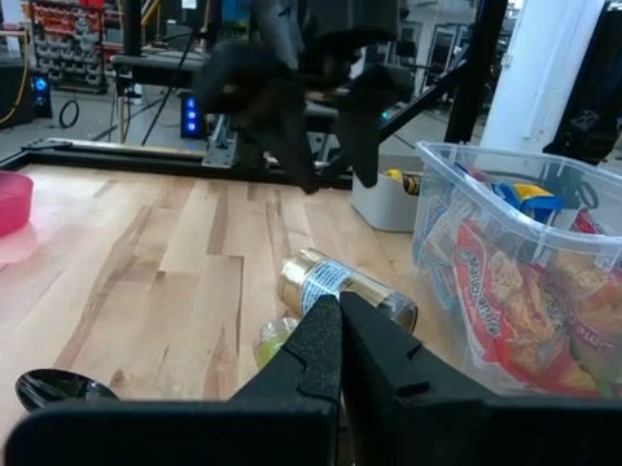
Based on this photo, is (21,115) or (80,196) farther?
(21,115)

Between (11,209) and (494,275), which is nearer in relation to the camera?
(494,275)

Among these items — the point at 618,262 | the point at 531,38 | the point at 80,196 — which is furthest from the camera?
the point at 531,38

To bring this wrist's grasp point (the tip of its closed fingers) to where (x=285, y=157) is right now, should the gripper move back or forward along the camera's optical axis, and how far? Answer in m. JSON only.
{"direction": "forward", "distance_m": 0.191}

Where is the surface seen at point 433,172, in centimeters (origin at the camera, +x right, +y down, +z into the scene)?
(12.1, -6.0, 42.2)

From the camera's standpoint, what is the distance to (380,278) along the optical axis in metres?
0.47

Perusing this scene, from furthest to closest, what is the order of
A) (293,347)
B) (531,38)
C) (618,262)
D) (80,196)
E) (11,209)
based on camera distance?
(531,38)
(80,196)
(11,209)
(618,262)
(293,347)

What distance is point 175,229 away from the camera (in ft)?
1.70

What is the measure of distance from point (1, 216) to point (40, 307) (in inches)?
6.69

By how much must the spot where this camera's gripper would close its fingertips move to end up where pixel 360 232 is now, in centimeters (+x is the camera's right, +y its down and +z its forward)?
(6.3, -2.1, 48.0)

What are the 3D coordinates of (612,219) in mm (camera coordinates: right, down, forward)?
(281, -13, 398)

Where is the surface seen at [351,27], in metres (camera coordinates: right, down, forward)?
(0.027, -0.138, 0.283)

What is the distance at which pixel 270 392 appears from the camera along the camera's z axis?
59 millimetres

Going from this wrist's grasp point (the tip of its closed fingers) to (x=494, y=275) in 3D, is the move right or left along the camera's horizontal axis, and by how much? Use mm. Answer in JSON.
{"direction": "right", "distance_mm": 130}

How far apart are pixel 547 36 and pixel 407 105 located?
252.1 centimetres

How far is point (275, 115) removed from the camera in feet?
0.97

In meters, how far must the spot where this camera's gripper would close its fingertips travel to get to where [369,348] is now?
0.04

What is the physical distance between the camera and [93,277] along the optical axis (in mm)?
399

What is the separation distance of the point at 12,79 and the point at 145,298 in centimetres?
448.9

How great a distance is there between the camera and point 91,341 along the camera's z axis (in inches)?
12.37

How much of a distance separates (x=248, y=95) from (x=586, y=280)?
0.837 ft

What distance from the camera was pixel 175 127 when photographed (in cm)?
371.0

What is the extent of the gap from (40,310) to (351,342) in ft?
1.16

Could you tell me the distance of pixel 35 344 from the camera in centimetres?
30.3

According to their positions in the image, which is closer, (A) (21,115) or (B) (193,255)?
(B) (193,255)

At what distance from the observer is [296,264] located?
0.37m

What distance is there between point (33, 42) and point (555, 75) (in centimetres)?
446.4
